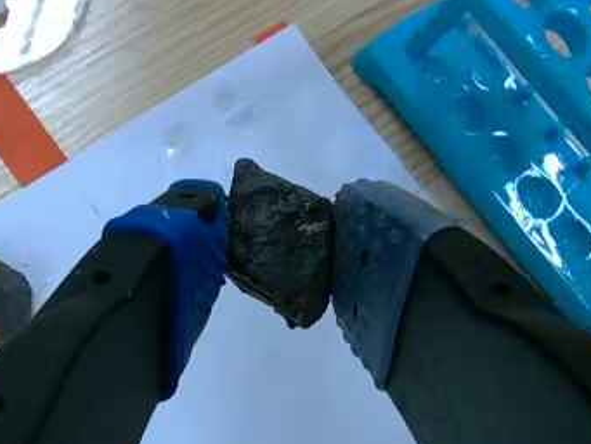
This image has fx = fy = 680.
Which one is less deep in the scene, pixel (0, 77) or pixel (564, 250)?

Pixel (0, 77)

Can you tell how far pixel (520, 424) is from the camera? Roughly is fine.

9cm

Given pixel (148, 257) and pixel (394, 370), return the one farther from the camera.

Pixel (394, 370)

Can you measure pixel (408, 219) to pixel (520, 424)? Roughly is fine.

4cm

